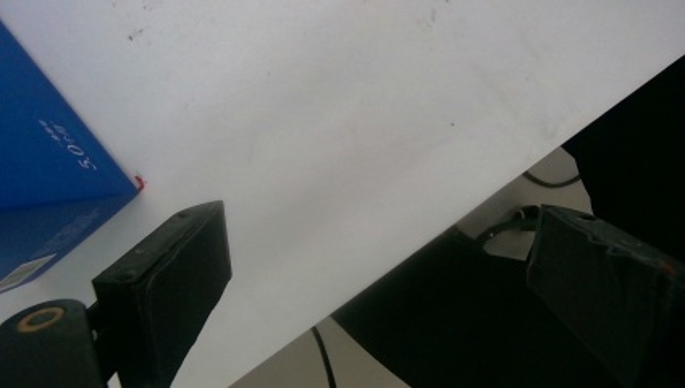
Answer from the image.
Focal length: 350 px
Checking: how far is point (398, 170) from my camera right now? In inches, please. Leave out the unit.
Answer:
9.1
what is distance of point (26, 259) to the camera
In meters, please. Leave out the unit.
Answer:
0.189
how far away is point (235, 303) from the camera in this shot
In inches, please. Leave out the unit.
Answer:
9.4
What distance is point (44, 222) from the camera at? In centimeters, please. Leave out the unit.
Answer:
16.6
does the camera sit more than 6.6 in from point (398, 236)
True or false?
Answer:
true
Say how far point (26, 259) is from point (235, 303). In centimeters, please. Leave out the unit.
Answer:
11.7
